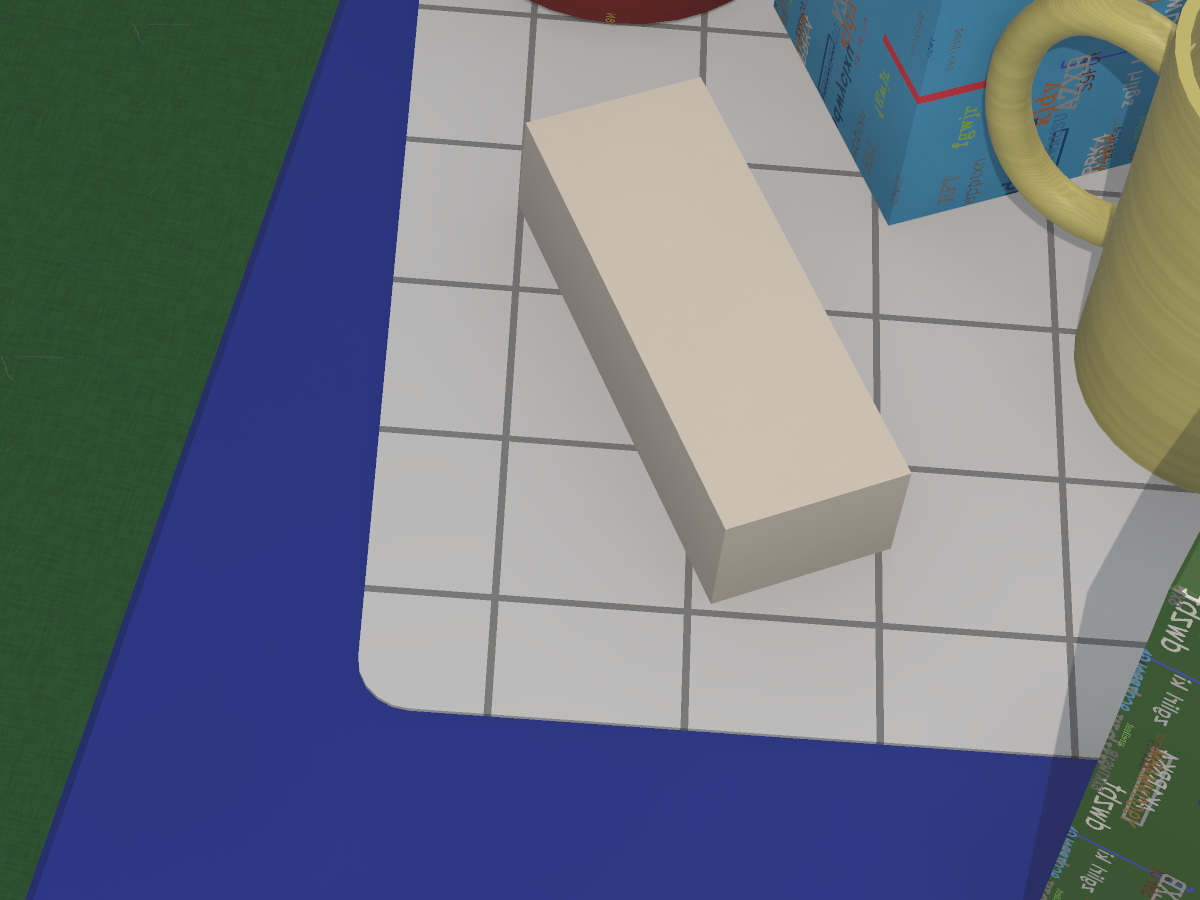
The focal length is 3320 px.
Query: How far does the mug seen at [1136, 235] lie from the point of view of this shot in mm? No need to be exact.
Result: 679 mm, roughly.
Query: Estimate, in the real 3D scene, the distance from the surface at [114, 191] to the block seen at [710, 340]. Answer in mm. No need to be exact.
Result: The distance is about 1052 mm.
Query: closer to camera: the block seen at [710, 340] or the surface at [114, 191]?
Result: That would be the block seen at [710, 340].
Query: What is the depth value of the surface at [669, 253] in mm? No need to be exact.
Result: The surface at [669, 253] sits about 703 mm away.
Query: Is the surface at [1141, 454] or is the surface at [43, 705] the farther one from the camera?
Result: I think the surface at [43, 705].
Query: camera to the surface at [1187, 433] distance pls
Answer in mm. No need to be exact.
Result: The camera is 699 mm from the surface at [1187, 433].
